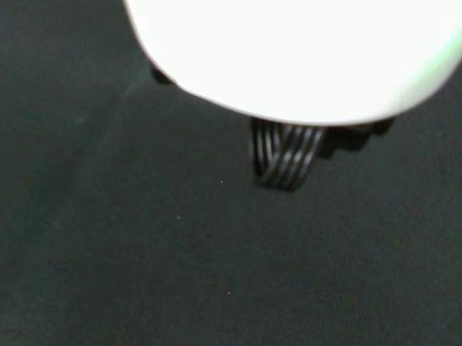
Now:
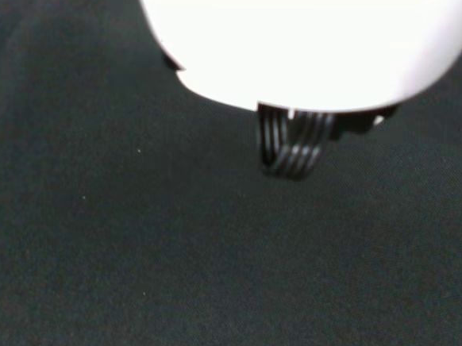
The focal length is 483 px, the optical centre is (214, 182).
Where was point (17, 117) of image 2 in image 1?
[124, 155]
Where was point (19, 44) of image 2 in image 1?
[127, 102]
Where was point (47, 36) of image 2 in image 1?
[148, 97]
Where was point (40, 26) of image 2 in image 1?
[143, 90]
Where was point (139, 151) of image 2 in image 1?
[219, 181]
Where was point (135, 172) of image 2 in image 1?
[216, 197]
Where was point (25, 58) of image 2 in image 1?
[131, 113]
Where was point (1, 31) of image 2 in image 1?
[113, 93]
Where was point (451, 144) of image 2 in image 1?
out of view
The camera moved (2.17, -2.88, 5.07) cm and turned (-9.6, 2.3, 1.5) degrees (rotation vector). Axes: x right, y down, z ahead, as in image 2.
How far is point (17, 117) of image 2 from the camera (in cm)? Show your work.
Match in image 1: (124, 155)
Lens distortion: small
Without the rotation = (124, 155) rotated by (9.6, -2.3, -1.5) degrees = (100, 74)
Disparity in x = 100 − 17 = 83 px
Pixels from centre = 100 − 214 = -114 px
Depth = (focal length × move right − pixels from centre × move ahead) ÷ disparity = (483 × 2.17 − (-114) × 5.07) ÷ 83 = (1048.11 − (-577.98)) ÷ 83 = 1626.09 ÷ 83 = 19.6 cm
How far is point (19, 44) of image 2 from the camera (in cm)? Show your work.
Match in image 1: (127, 102)
Lens distortion: small
Without the rotation = (127, 102) rotated by (9.6, -2.3, -1.5) degrees = (99, 17)
Disparity in x = 99 − 19 = 80 px
Pixels from centre = 99 − 214 = -115 px
Depth = (focal length × move right − pixels from centre × move ahead) ÷ disparity = (483 × 2.17 − (-115) × 5.07) ÷ 80 = (1048.11 − (-583.05)) ÷ 80 = 1631.16 ÷ 80 = 20.4 cm
